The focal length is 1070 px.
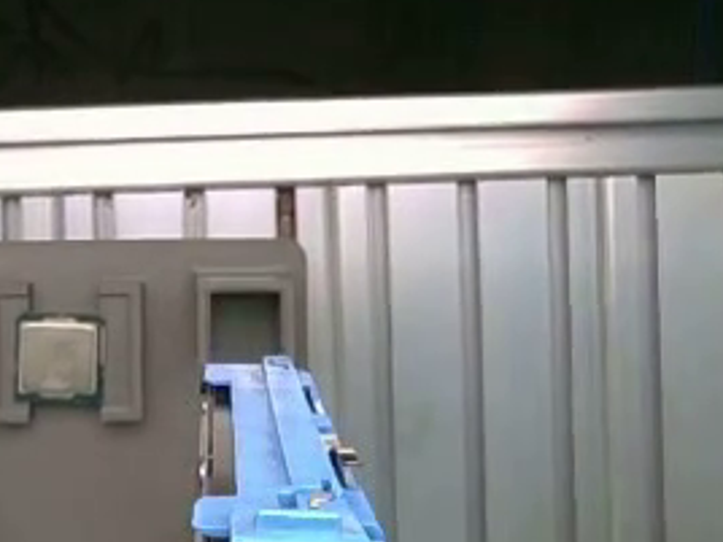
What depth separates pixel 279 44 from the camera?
1.274 m

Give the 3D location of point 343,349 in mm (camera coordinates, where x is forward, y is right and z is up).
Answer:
(475, -9, -34)

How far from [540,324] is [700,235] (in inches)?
3.20

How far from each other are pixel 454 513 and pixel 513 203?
0.139 metres

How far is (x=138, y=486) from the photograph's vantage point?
18.02 inches

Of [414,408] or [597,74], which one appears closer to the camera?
[414,408]

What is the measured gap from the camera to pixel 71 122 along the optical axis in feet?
1.474

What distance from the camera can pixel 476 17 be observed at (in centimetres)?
130.8

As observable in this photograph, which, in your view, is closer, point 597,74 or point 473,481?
point 473,481

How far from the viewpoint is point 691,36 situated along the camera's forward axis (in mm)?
1351

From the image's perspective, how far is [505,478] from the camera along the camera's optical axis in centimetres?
49.0

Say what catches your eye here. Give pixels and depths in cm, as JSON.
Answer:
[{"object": "disk", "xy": [276, 459], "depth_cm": 18.3}]

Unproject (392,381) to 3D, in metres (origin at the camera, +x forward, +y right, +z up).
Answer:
(0.479, 0.012, -0.048)

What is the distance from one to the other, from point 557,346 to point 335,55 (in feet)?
2.814

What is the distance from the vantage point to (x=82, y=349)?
1.436ft

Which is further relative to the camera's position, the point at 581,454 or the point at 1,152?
the point at 581,454

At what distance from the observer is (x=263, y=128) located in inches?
18.18

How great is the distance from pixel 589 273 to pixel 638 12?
3.081 feet
